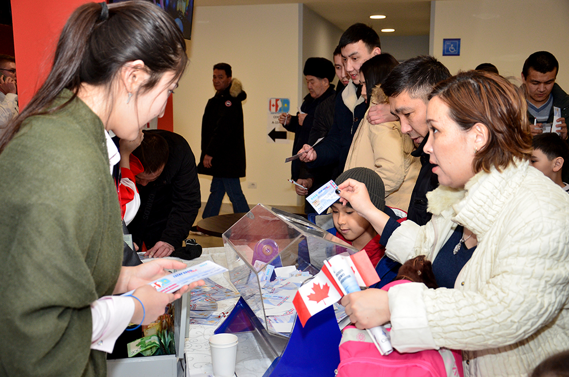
Edge to edge, how wide is the hair tie at (143, 313)? Give it in feet.
=> about 0.2 feet
If I drew a straight line from the hair tie at (143, 313) to the blue and white ticket at (185, 277), how long would it be? Give it in feet.
=> about 0.6 feet
Compute the depth of the hair tie at (143, 313) in camera coordinates. Give it in feet.
=> about 5.6 feet
